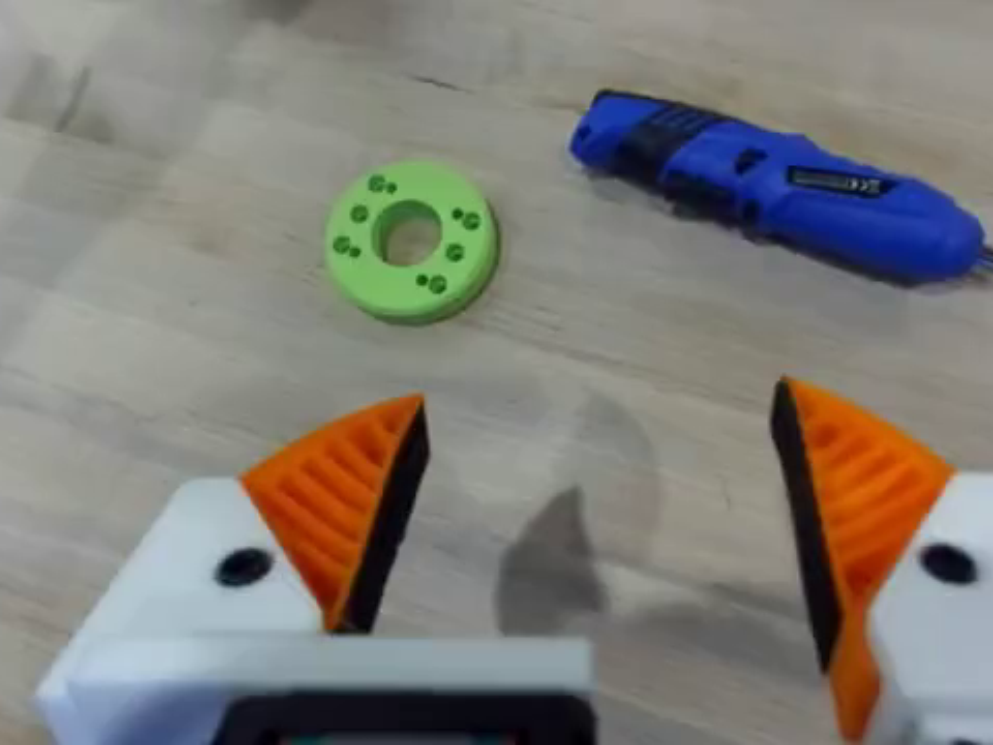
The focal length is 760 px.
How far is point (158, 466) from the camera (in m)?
0.40
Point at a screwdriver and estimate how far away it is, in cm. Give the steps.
Location: (783, 185)
Edge pixels: (783, 245), (818, 145)
Size in pixels = √((818 - 783)² + (245 - 145)²) = 106 px
Real size ≈ 5.1 cm
Distance = focal length · real size / size in pixels = 760 · 5.1 / 106 = 36.6 cm
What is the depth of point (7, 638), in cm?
38.1
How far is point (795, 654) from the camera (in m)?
0.35
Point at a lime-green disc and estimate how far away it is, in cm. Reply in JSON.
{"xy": [412, 241], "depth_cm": 41.6}
